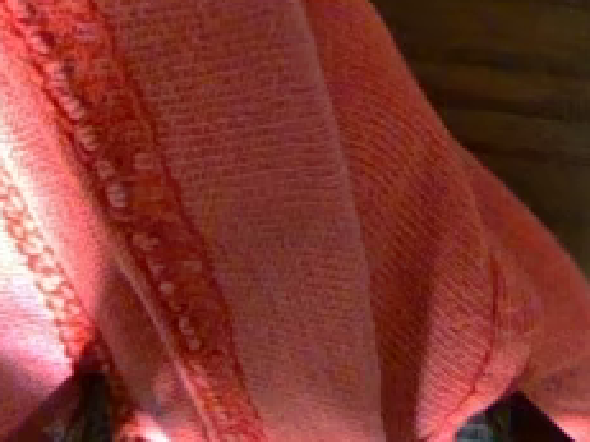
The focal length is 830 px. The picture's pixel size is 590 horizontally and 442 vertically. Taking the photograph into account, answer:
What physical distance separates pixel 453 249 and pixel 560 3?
0.030m

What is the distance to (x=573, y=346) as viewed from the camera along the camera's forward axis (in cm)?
9.8

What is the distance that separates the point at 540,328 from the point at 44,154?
55 millimetres

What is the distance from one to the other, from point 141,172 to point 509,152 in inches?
1.86

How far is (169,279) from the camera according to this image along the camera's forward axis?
0.269 feet

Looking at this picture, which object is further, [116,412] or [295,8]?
[116,412]

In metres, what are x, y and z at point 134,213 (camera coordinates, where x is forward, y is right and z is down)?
(0.079, -0.015, -0.001)

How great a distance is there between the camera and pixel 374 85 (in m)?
0.081

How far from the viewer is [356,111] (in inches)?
3.16

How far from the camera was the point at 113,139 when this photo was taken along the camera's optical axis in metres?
0.076

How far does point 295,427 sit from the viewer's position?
8.8 cm

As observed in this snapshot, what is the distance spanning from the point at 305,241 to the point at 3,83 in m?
0.032

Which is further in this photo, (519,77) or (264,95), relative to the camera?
(519,77)

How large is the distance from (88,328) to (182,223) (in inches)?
0.75

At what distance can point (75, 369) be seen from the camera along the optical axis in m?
0.094

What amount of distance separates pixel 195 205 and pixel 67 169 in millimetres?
12

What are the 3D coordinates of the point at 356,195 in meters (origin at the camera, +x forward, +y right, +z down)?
(0.082, 0.006, -0.003)

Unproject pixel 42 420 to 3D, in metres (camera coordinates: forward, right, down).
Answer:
(0.081, -0.024, 0.019)

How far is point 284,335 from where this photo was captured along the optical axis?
84mm

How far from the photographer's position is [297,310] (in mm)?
83
